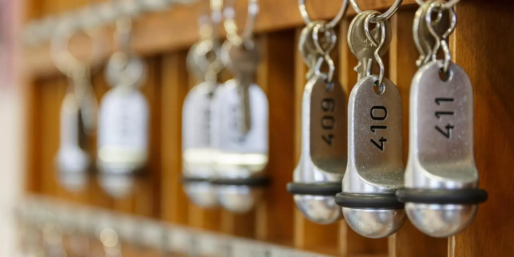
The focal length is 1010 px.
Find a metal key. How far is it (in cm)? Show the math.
Location: (243, 75)
Opposite edges: (242, 43), (245, 132)
Span in the image = √((245 - 242)² + (132 - 43)²) = 89 px
Physical span ≈ 5.8 cm
Distance from the camera = focal length × physical span / span in the image = 1010 × 5.8 / 89 = 65.8 cm
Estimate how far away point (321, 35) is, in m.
0.581
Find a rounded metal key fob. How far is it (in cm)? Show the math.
Location: (441, 152)
Opposite edges: (440, 60), (441, 236)
Span in the image = √((441 - 440)² + (236 - 60)²) = 176 px
Physical span ≈ 8.5 cm
Distance from the camera = focal length × physical span / span in the image = 1010 × 8.5 / 176 = 48.8 cm
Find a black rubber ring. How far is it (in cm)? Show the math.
Location: (442, 195)
Opposite edges: (396, 195), (487, 196)
Span in the image = √((487 - 396)² + (196 - 195)²) = 91 px
Physical span ≈ 4.3 cm
Distance from the camera = focal length × physical span / span in the image = 1010 × 4.3 / 91 = 47.7 cm
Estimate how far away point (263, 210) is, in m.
0.689
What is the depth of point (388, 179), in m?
0.515
